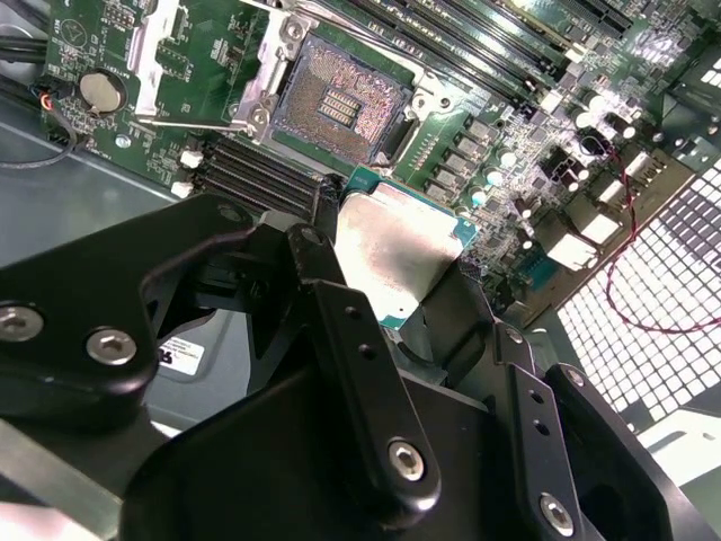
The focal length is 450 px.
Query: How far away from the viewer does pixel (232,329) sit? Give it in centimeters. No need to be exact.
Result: 21 centimeters.
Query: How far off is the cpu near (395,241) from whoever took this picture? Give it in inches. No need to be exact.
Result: 6 inches.
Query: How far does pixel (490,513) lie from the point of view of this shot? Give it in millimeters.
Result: 70 millimeters.
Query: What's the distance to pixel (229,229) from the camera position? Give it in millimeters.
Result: 100 millimeters.
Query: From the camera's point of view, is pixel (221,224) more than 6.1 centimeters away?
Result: Yes.
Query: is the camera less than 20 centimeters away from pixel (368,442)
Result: Yes.
